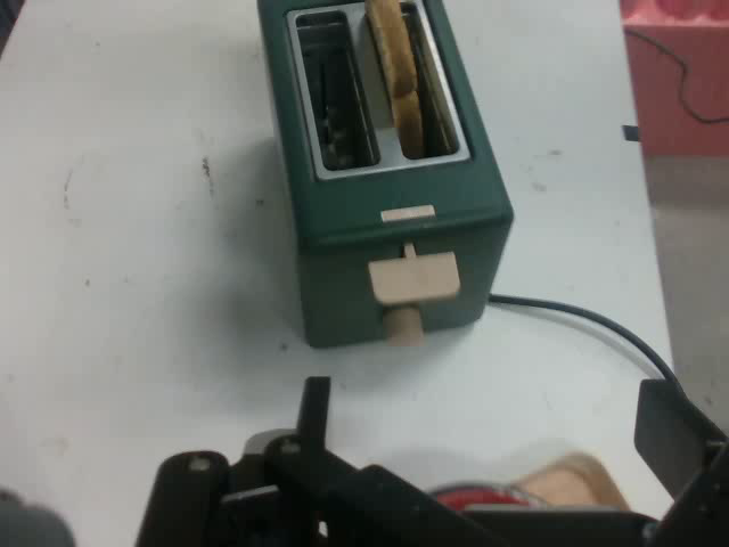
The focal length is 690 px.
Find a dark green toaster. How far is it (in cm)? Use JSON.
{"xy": [387, 194], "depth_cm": 39.6}
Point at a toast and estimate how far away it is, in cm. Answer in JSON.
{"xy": [394, 56], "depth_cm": 39.4}
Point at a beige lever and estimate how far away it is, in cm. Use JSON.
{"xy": [416, 278], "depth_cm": 38.9}
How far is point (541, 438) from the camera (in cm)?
49.2
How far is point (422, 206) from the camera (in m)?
0.392
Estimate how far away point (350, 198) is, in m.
0.394
